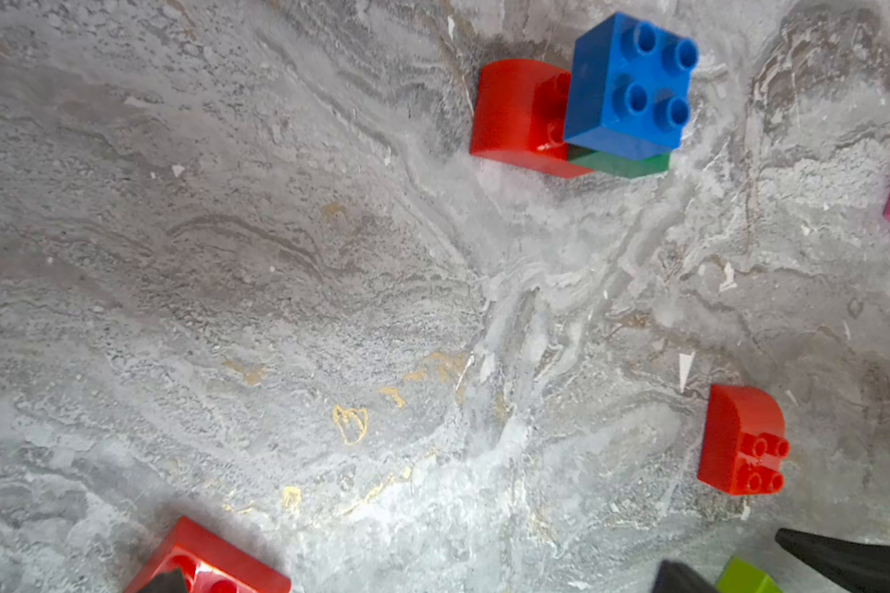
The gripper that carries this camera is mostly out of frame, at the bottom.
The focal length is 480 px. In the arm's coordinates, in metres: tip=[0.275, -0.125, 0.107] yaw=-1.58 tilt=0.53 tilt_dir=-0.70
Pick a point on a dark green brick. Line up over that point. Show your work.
Dark green brick: pixel (620, 163)
Going straight down, the gripper lands at: (334, 440)
Gap right in the image ≈ 0.099 m
Gap up in the image ≈ 0.095 m
Image right, in the arm's axes = (cos(yaw), sin(yaw)) = (cos(-1.58), sin(-1.58)) = (-0.009, -1.000)
Image up, in the arm's axes = (-sin(yaw), cos(yaw)) = (1.000, -0.009)
Move = gap right × image right + gap up × image up = 0.099 × (-0.009, -1.000) + 0.095 × (1.000, -0.009) = (0.094, -0.100) m
Target = tip + move = (0.275, -0.125) + (0.094, -0.100) = (0.369, -0.225) m
Distance to move = √(0.094² + (-0.100)²) = 0.137 m
Lined up to begin with (within 0.02 m)? 0.137 ≥ 0.02, so no
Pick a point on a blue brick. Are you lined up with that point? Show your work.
Blue brick: pixel (631, 84)
Going straight down, the gripper lands at: (334, 440)
Gap right in the image ≈ 0.076 m
Gap up in the image ≈ 0.109 m
Image right, in the arm's axes = (cos(yaw), sin(yaw)) = (cos(-1.58), sin(-1.58)) = (-0.009, -1.000)
Image up, in the arm's axes = (-sin(yaw), cos(yaw)) = (1.000, -0.009)
Move = gap right × image right + gap up × image up = 0.076 × (-0.009, -1.000) + 0.109 × (1.000, -0.009) = (0.108, -0.077) m
Target = tip + move = (0.275, -0.125) + (0.108, -0.077) = (0.383, -0.202) m
Distance to move = √(0.108² + (-0.077)²) = 0.133 m
Lined up (within 0.02 m)? 0.133 ≥ 0.02, so no
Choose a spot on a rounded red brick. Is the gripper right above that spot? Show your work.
Rounded red brick: pixel (524, 117)
Going straight down, the gripper lands at: (334, 440)
Gap right in the image ≈ 0.066 m
Gap up in the image ≈ 0.111 m
Image right, in the arm's axes = (cos(yaw), sin(yaw)) = (cos(-1.58), sin(-1.58)) = (-0.009, -1.000)
Image up, in the arm's axes = (-sin(yaw), cos(yaw)) = (1.000, -0.009)
Move = gap right × image right + gap up × image up = 0.066 × (-0.009, -1.000) + 0.111 × (1.000, -0.009) = (0.110, -0.067) m
Target = tip + move = (0.275, -0.125) + (0.110, -0.067) = (0.385, -0.192) m
Distance to move = √(0.110² + (-0.067)²) = 0.129 m
Lined up (within 0.02 m)? 0.129 ≥ 0.02, so no
